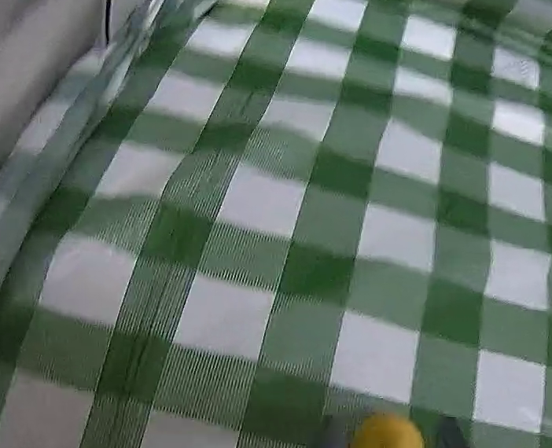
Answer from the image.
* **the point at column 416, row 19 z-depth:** 37 centimeters
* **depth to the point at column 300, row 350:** 22 centimeters
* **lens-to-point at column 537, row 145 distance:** 32 centimeters
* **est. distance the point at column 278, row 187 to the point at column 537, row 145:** 16 centimeters
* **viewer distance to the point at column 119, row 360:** 21 centimeters
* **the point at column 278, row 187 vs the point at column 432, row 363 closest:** the point at column 432, row 363
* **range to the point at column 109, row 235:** 24 centimeters
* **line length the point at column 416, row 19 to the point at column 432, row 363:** 25 centimeters
